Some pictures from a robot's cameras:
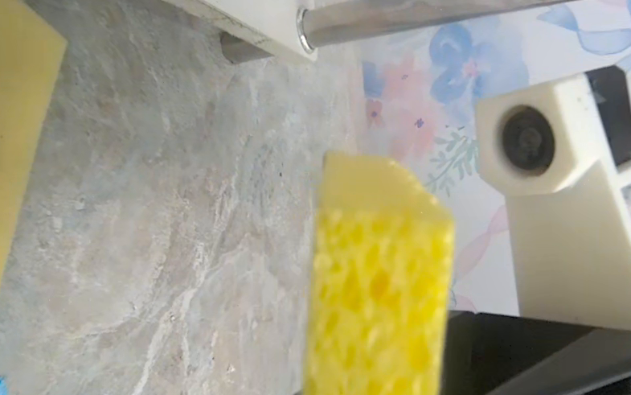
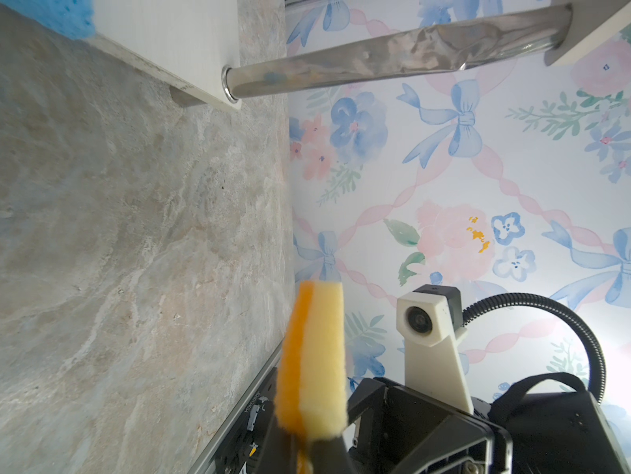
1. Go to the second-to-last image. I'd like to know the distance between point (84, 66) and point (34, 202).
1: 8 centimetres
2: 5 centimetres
1: 8 centimetres
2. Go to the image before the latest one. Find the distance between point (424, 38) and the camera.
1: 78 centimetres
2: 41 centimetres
1: 78 centimetres
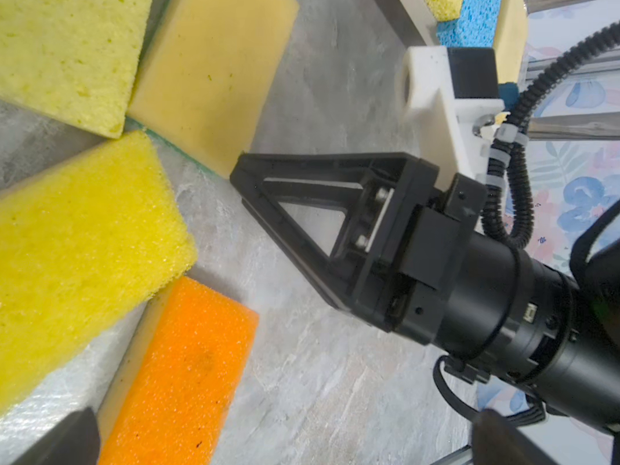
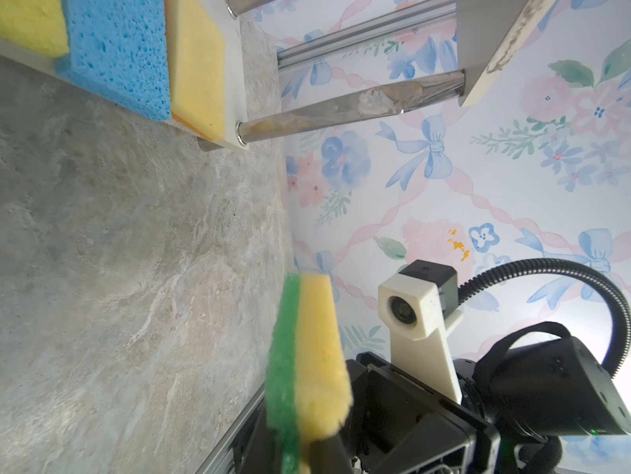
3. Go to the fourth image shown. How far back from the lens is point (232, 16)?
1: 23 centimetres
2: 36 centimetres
2: 36 centimetres
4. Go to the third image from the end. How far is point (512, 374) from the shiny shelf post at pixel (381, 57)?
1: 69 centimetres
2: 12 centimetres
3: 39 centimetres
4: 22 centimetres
1: 69 centimetres
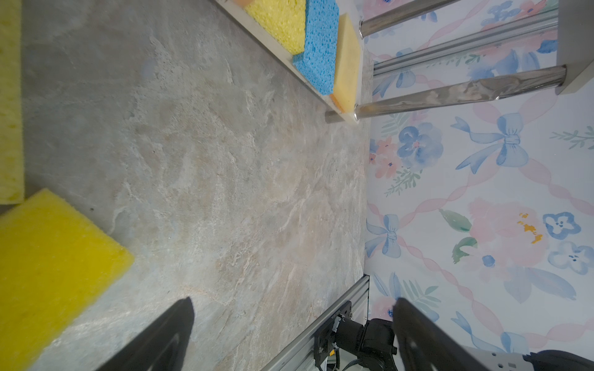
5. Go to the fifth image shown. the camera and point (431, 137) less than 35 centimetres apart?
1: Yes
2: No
2: No
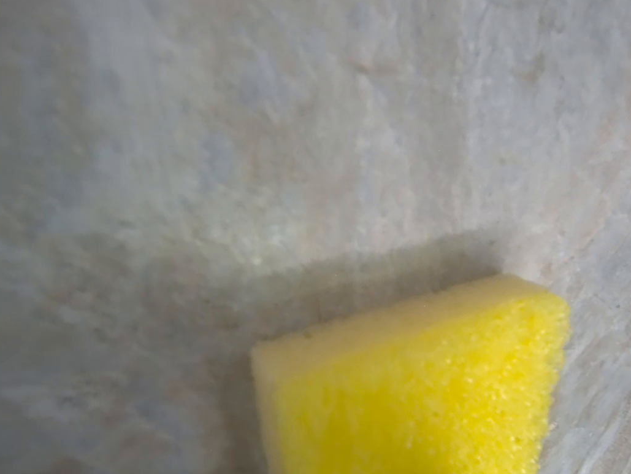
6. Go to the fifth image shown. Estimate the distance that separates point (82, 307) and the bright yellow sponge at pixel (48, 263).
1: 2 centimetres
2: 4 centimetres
2: 4 centimetres
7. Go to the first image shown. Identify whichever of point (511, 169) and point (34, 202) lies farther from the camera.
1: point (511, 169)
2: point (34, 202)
2: point (34, 202)
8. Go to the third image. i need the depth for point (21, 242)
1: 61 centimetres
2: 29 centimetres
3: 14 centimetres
3: 14 centimetres
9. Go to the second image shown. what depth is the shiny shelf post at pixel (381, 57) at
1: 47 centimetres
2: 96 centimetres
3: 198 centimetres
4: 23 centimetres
4: 23 centimetres
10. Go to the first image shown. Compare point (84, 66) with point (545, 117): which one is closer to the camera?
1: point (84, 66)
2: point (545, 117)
2: point (545, 117)
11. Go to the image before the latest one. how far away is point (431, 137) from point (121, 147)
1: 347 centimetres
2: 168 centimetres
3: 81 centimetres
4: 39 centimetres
3: 81 centimetres
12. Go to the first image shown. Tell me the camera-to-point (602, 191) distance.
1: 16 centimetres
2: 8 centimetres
1: 16 centimetres
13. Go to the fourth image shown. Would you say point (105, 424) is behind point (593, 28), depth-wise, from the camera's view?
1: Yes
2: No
2: No
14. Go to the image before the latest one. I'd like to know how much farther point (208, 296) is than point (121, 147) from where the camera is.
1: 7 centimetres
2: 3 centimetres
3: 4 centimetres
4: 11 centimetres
1: 7 centimetres
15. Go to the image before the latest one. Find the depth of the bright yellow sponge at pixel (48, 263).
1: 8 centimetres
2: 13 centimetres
2: 13 centimetres
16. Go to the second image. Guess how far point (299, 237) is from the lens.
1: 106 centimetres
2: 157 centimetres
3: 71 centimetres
3: 71 centimetres
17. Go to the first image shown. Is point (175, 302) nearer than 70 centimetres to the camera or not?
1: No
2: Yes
2: Yes
